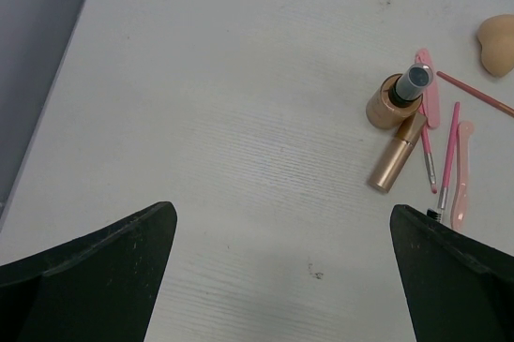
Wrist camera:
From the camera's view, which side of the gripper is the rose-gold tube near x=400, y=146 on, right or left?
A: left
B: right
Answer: B
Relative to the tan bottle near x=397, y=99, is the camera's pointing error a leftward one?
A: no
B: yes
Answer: B
